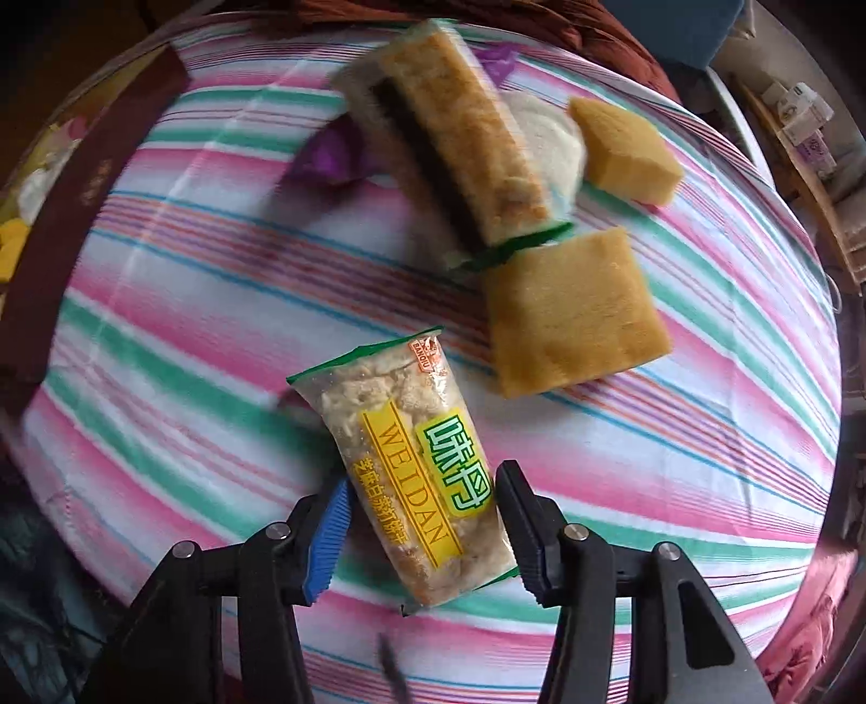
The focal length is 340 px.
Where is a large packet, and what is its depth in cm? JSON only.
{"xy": [389, 402], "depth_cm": 10.9}
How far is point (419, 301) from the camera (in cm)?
14.8
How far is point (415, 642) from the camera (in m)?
0.121
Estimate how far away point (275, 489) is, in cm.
12.9
